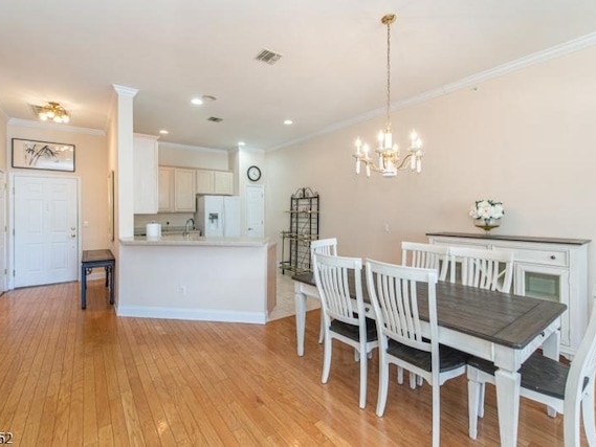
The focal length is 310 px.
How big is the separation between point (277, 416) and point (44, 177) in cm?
567

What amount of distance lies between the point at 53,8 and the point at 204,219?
4327 mm

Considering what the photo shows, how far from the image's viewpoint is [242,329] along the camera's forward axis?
3.51 metres

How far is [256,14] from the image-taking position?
7.79 feet

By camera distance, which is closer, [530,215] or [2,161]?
[530,215]

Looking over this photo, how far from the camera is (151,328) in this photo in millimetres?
3498

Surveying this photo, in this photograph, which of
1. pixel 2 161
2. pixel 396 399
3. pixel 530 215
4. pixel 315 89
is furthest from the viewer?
pixel 2 161

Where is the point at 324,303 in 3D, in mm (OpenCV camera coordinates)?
(199, 617, 2439)

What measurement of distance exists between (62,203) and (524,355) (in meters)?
6.57

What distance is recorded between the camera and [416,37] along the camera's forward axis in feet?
8.95

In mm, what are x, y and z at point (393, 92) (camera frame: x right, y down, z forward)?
(1189, -1643, 3964)

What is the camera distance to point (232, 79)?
352 cm

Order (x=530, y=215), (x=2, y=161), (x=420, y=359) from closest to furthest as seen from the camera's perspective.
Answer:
(x=420, y=359), (x=530, y=215), (x=2, y=161)

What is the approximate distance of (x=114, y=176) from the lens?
162 inches

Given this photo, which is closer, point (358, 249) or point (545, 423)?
point (545, 423)

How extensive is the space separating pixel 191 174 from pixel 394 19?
198 inches

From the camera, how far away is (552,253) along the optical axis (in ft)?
9.08

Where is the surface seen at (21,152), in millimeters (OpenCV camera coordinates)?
(-4544, -1170, 5044)

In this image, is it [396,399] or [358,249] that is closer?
[396,399]

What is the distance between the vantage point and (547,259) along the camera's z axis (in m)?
2.80

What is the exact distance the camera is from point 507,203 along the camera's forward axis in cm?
336

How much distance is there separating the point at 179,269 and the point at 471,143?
12.3ft

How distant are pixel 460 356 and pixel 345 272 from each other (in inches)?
33.0
